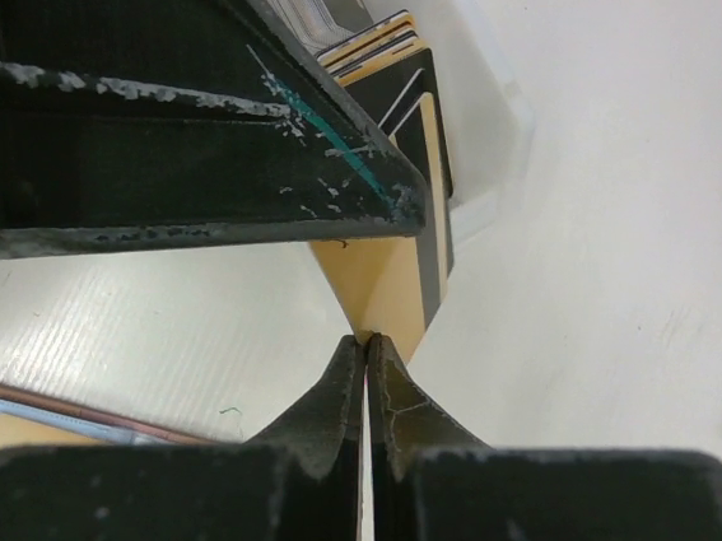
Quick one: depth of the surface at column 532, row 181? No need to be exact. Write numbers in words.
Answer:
three hundred thirty-four millimetres
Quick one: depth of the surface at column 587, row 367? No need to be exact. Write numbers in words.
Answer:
three hundred thirty-six millimetres
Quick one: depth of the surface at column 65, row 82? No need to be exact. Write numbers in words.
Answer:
seventy-nine millimetres
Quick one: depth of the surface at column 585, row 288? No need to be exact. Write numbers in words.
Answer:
three hundred thirty-nine millimetres
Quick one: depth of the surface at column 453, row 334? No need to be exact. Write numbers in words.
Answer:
three hundred sixteen millimetres
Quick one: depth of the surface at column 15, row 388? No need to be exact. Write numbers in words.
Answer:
two hundred fifty-nine millimetres
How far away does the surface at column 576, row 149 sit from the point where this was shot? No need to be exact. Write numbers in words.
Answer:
three hundred forty-three millimetres
